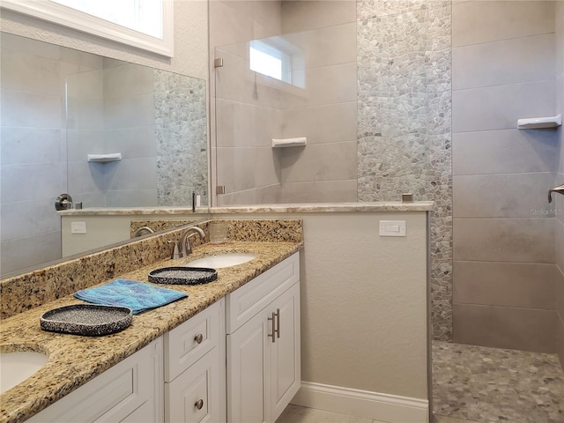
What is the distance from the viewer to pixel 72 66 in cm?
160

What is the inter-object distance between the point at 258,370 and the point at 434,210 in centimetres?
196

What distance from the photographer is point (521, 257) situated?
120 inches

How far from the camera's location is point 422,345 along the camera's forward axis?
219 centimetres

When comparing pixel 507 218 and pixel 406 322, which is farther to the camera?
pixel 507 218

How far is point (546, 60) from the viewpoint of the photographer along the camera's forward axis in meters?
2.89

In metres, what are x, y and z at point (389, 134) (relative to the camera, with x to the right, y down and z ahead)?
(0.60, -0.43, 2.43)

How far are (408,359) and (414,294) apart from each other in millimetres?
336

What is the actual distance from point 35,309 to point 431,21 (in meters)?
2.70

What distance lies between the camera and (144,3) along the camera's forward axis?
82.1 inches

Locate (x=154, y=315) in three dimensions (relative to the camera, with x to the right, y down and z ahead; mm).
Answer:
(-362, 297, 1234)

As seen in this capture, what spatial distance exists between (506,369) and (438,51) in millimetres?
2224

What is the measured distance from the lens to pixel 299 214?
2.38 m

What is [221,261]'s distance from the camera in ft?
7.33

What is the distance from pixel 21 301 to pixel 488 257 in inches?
114

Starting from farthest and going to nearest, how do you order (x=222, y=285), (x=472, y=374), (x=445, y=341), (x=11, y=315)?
1. (x=445, y=341)
2. (x=472, y=374)
3. (x=222, y=285)
4. (x=11, y=315)

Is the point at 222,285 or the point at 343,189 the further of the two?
the point at 343,189

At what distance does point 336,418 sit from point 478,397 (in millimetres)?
844

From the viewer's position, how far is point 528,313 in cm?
305

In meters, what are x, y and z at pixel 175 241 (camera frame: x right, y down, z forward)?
(-0.53, 0.15, 2.16)

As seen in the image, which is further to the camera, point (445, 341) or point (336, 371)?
point (445, 341)

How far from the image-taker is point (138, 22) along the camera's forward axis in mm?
2025

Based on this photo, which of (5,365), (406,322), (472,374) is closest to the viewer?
(5,365)
